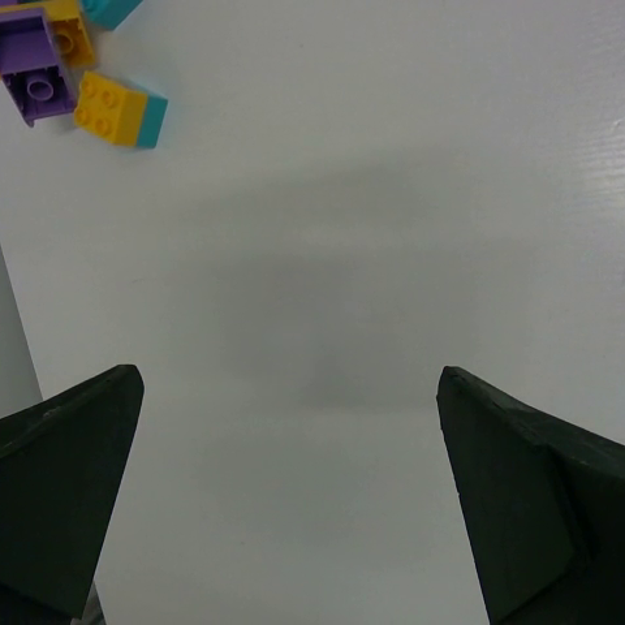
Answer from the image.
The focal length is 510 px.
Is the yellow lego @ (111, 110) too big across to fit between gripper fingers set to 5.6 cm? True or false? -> False.
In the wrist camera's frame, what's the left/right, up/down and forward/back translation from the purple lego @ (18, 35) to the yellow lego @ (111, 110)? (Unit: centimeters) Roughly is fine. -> right: 4 / down: 3 / forward: 2
